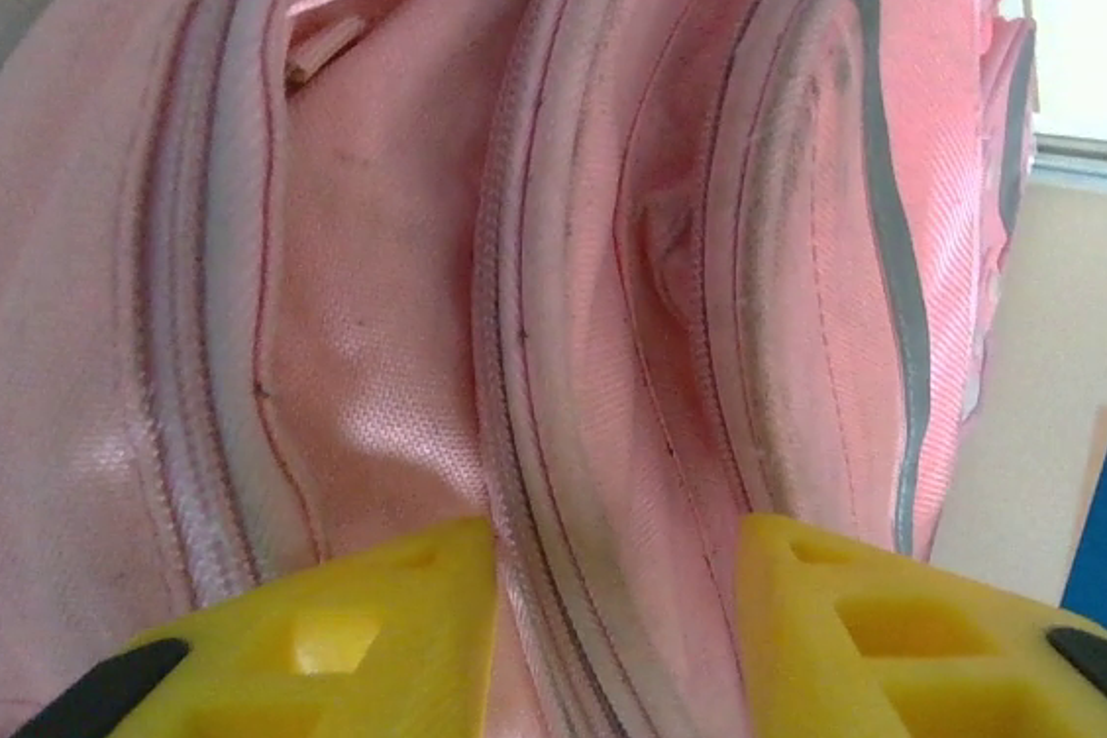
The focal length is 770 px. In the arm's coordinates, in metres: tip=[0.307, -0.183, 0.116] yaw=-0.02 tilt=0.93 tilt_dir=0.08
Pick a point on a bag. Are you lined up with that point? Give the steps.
Bag: pixel (532, 161)
Where the gripper would land if lowered straight down: (606, 550)
Gap right in the image ≈ 0.010 m, ignoring height (the point only appears left of the landing spot because of the viewpoint)
Gap up in the image ≈ 0.044 m
Image right, in the arm's axes = (cos(yaw), sin(yaw)) = (cos(-0.02), sin(-0.02)) = (1.000, -0.020)
Image up, in the arm's axes = (-sin(yaw), cos(yaw)) = (0.020, 1.000)
Move = gap right × image right + gap up × image up = 0.010 × (1.000, -0.020) + 0.044 × (0.020, 1.000) = (0.011, 0.044) m
Goal = tip + move = (0.307, -0.183) + (0.011, 0.044) = (0.318, -0.139) m
Length of the move = √(0.011² + 0.044²) = 0.045 m
Lined up (within 0.02 m)? 0.045 ≥ 0.02, so no
